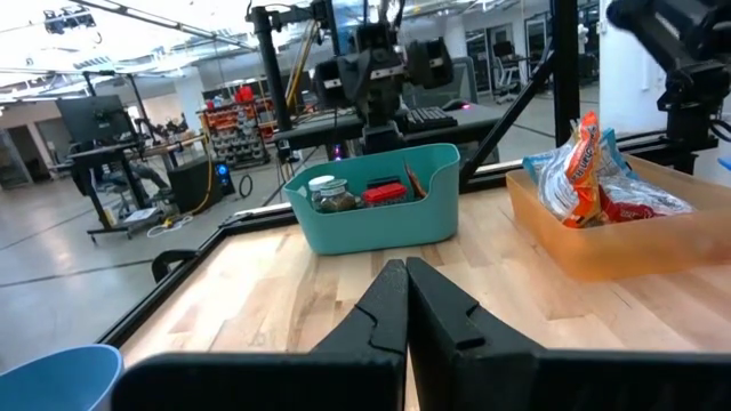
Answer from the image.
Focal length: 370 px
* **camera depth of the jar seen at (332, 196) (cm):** 57.2
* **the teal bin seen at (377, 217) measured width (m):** 0.251
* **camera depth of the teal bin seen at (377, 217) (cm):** 54.0
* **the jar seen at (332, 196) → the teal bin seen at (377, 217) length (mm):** 81
